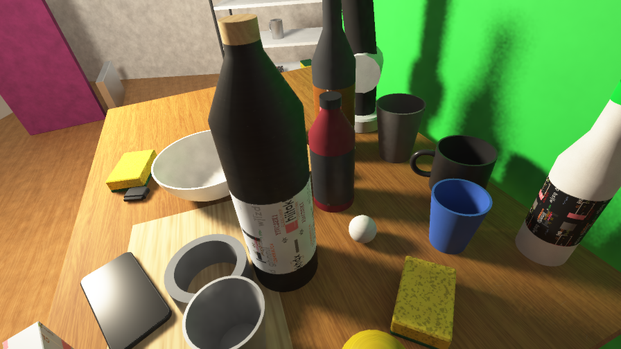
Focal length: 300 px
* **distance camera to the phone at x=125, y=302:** 38.6 cm.
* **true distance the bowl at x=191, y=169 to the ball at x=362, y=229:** 36.2 cm.
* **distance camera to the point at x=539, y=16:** 41.5 cm.
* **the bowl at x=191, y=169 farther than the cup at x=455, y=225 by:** 22.1 cm.
